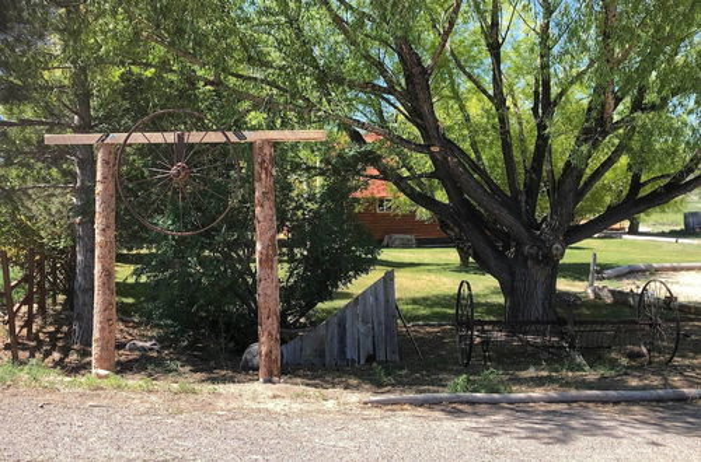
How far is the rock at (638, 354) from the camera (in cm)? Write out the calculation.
Edge pixels: (626, 354), (648, 352)
True span ~ 32.3 cm
Span in pixels = sqrt((648 - 626)**2 + (354 - 352)**2) = 22 px
Focal length ~ 730 px
Depth = focal length * true span / span in pixels = 730 * 32.3 / 22 = 1071.8 cm
